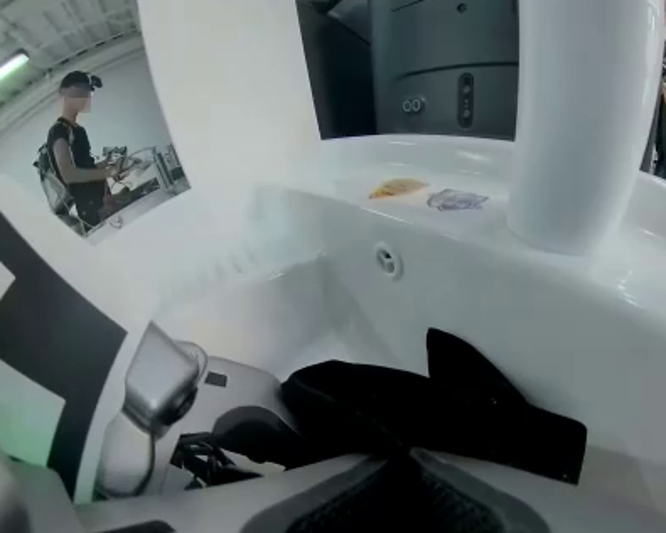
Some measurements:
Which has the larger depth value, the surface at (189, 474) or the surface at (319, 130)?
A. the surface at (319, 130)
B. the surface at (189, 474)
A
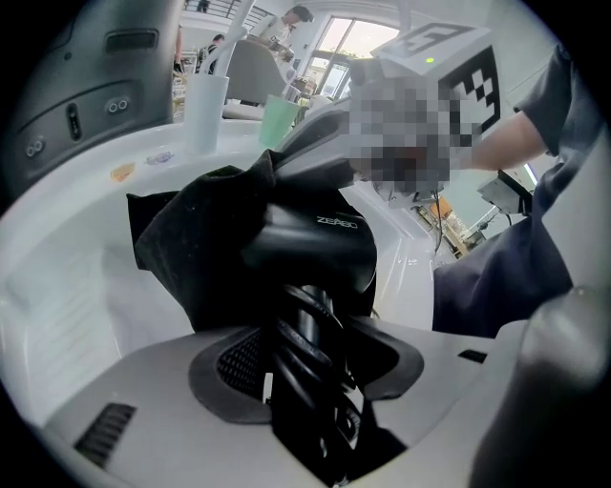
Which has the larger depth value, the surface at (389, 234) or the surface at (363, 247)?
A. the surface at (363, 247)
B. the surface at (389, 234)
B
